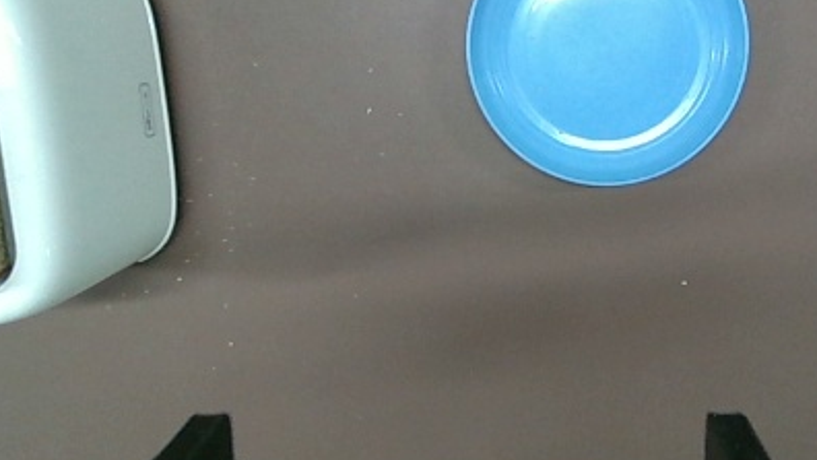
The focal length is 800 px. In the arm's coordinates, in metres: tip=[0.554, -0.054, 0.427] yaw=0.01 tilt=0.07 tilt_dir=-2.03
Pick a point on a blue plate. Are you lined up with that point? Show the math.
Blue plate: at (609, 48)
Going straight down, the gripper lands at: (528, 124)
Gap right in the picture: about 0.060 m
Gap up in the picture: about 0.054 m
Picture right, in the arm's axes = (cos(yaw), sin(yaw)) = (cos(0.01), sin(0.01)) = (1.000, 0.010)
Picture up, in the arm's axes = (-sin(yaw), cos(yaw)) = (-0.010, 1.000)
Move = gap right * picture right + gap up * picture up = 0.060 * (1.000, 0.010) + 0.054 * (-0.010, 1.000) = (0.059, 0.055) m
Goal = tip + move = (0.554, -0.054) + (0.059, 0.055) = (0.613, 0.001) m
Length of the move = sqrt(0.059^2 + 0.055^2) = 0.081 m
Lined up (within 0.02 m)? 0.081 >= 0.02, so no
